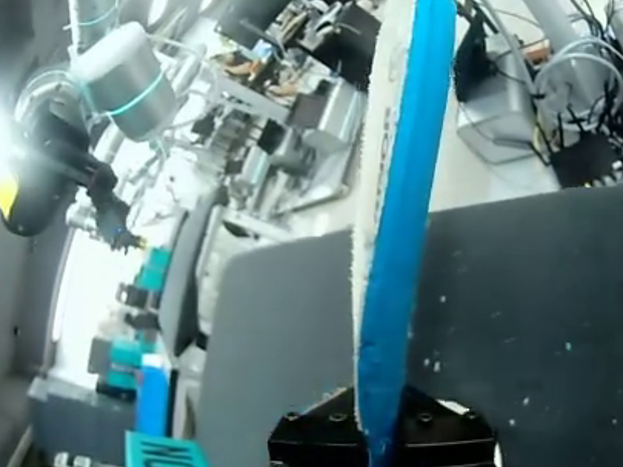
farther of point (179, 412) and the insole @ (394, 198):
point (179, 412)
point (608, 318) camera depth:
0.10 m
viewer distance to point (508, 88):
0.72 m
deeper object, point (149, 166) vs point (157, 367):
point (149, 166)
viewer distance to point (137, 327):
4.10 m
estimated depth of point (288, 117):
1.84 m
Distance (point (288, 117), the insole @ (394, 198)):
1.91 m
